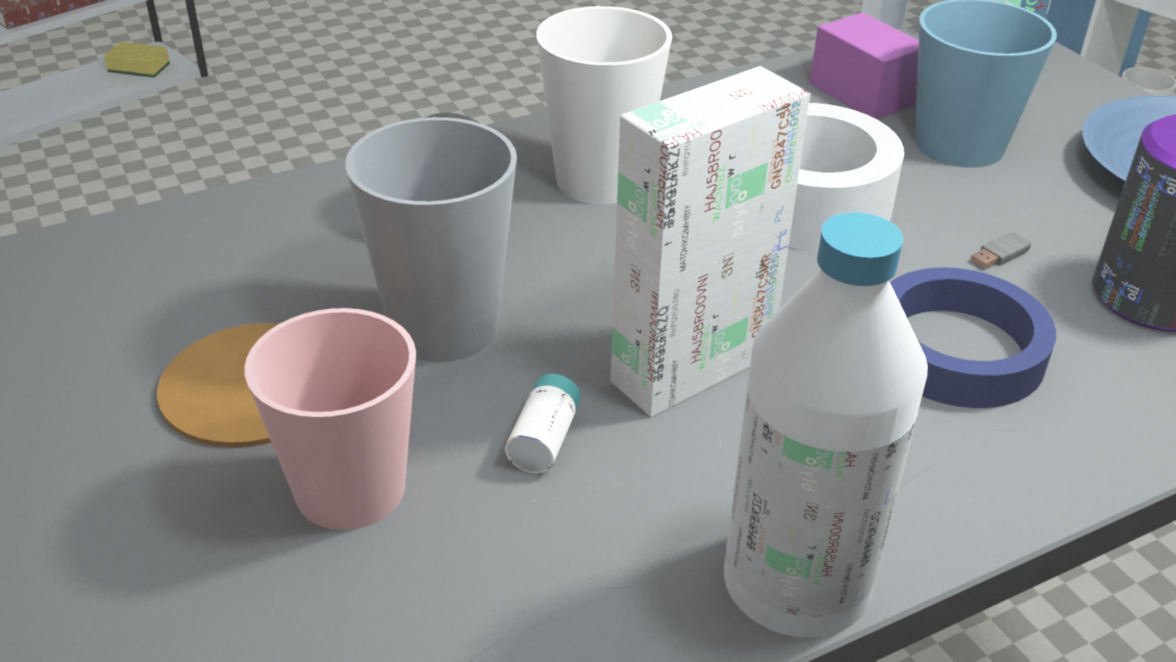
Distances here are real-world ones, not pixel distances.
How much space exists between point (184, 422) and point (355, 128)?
1.808 meters

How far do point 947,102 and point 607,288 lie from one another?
0.938 feet

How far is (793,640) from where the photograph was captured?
1.786 feet

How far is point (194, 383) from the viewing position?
66.8 cm

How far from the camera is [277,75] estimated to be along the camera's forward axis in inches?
100.49

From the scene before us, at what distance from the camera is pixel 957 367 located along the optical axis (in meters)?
0.658

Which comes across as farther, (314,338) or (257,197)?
(257,197)

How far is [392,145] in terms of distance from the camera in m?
0.677

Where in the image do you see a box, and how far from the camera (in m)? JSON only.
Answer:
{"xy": [702, 232], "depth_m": 0.601}

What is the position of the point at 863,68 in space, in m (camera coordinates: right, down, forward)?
(0.207, -0.197, 0.912)

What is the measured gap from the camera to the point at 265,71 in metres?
2.564

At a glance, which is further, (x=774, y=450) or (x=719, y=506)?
(x=719, y=506)

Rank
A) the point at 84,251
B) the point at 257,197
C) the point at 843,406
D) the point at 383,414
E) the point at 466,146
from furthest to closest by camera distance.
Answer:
the point at 257,197
the point at 84,251
the point at 466,146
the point at 383,414
the point at 843,406

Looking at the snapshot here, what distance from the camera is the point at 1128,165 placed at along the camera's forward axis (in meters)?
0.869

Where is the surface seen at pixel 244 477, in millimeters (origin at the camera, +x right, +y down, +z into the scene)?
(-175, 75, 618)

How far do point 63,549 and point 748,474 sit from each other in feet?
1.075

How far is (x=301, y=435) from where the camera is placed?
1.774ft

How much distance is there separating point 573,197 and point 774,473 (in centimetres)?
37.5
